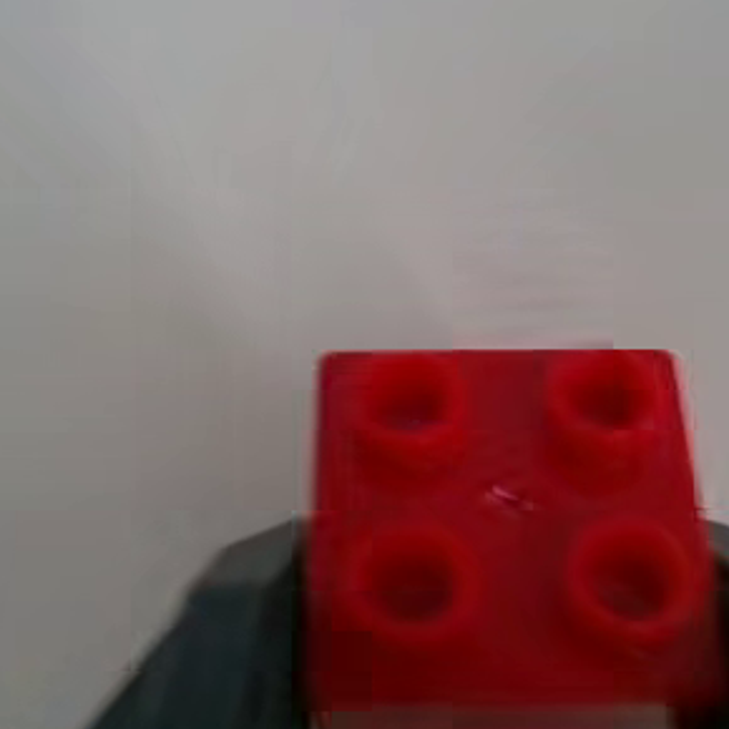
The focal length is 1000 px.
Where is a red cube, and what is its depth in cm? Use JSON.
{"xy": [504, 574], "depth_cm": 7.6}
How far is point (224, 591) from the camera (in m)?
0.07
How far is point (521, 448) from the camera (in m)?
0.08
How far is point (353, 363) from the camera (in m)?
0.08
